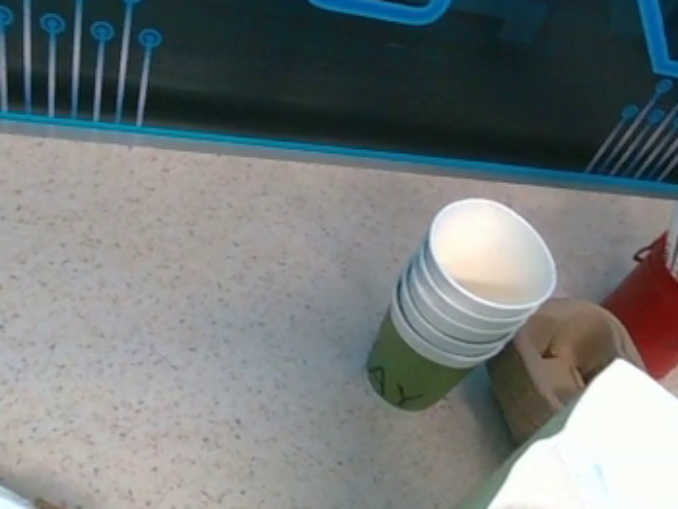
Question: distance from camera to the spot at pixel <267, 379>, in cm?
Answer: The depth is 57.4cm.

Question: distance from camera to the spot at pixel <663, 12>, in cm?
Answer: The depth is 70.6cm.

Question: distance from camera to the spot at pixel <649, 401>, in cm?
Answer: The depth is 31.5cm.

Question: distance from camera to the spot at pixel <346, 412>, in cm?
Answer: The depth is 57.5cm.

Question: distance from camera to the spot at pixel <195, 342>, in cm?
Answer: The depth is 57.6cm.

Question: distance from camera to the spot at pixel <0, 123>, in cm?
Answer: The depth is 67.1cm.

